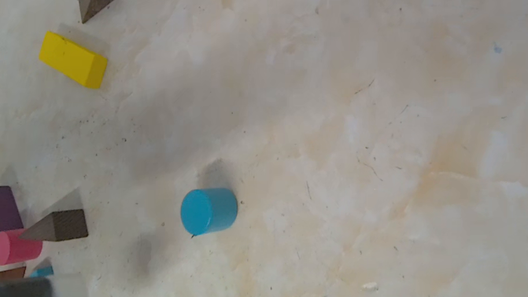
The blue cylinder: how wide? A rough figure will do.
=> 27 mm
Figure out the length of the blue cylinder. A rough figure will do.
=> 39 mm
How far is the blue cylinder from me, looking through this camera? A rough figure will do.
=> 262 mm
